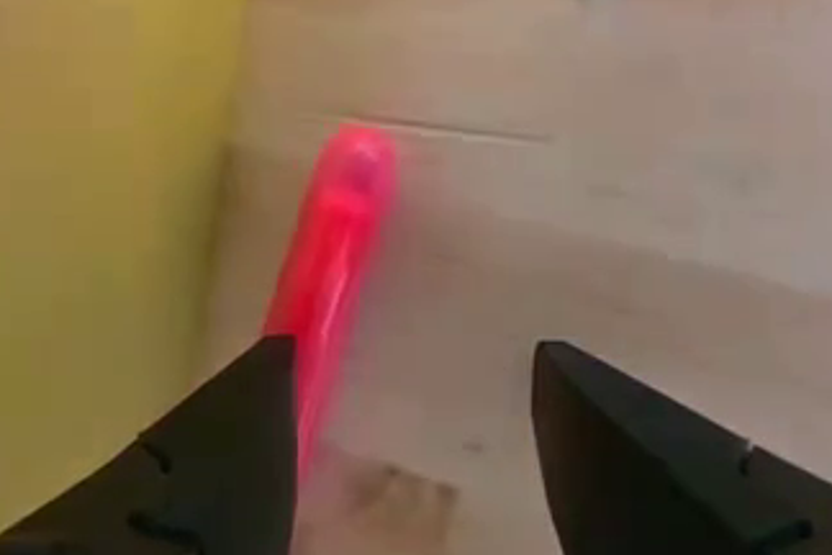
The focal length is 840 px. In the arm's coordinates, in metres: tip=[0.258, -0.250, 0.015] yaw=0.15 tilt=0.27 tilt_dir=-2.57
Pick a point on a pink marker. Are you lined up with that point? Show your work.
Pink marker: pixel (347, 196)
Spot straight below the gripper: (432, 341)
Gap right in the picture ~ -0.012 m
Gap up in the picture ~ 0.022 m
Picture right, in the arm's axes = (cos(yaw), sin(yaw)) = (cos(0.15), sin(0.15)) = (0.989, 0.149)
Picture up, in the arm's axes = (-sin(yaw), cos(yaw)) = (-0.149, 0.989)
Move = gap right * picture right + gap up * picture up = -0.012 * (0.989, 0.149) + 0.022 * (-0.149, 0.989) = (-0.015, 0.020) m
New position = tip + move = (0.258, -0.250) + (-0.015, 0.020) = (0.243, -0.230) m
Length of the move = sqrt((-0.015)**2 + 0.020**2) = 0.025 m
Lined up (within 0.02 m)? 0.025 >= 0.02, so no
